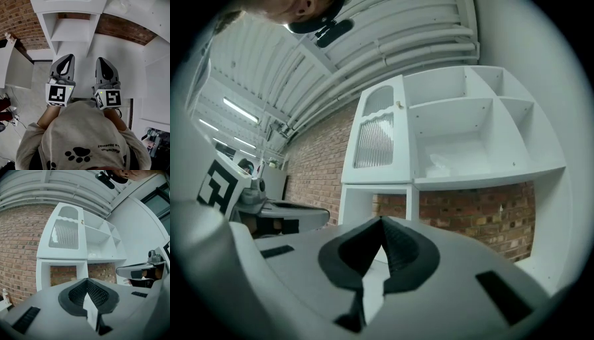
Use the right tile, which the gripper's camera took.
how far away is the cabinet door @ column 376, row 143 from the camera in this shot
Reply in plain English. From the viewpoint of this photo, the cabinet door @ column 376, row 143 is 39.1 centimetres away.
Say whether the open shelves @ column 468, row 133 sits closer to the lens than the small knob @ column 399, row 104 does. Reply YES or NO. NO.
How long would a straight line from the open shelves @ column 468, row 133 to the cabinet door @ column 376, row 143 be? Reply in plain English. As the crow flies, the open shelves @ column 468, row 133 to the cabinet door @ column 376, row 143 is 51.0 centimetres.
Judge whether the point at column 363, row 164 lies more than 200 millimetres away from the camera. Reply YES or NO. YES.
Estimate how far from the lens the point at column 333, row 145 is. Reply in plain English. The point at column 333, row 145 has a depth from the camera of 106.1 centimetres.
